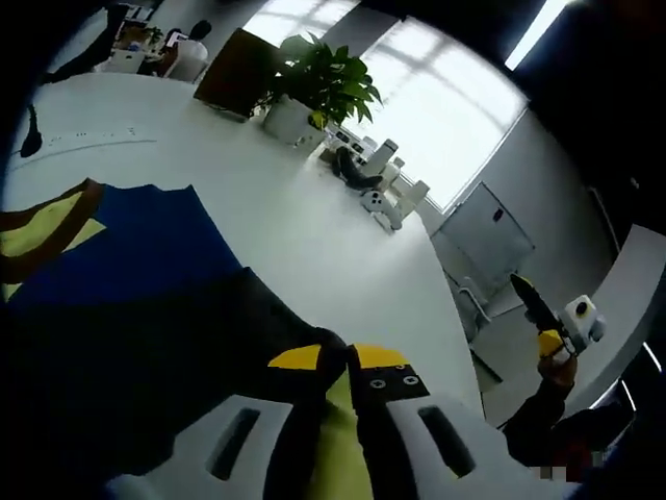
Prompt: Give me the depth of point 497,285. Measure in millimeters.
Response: roughly 1702 mm

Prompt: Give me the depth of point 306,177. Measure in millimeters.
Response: roughly 458 mm

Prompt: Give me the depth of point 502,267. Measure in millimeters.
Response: roughly 1649 mm

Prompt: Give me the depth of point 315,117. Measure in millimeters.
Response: roughly 563 mm

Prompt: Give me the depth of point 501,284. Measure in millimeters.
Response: roughly 1688 mm

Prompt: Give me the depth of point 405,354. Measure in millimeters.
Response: roughly 211 mm

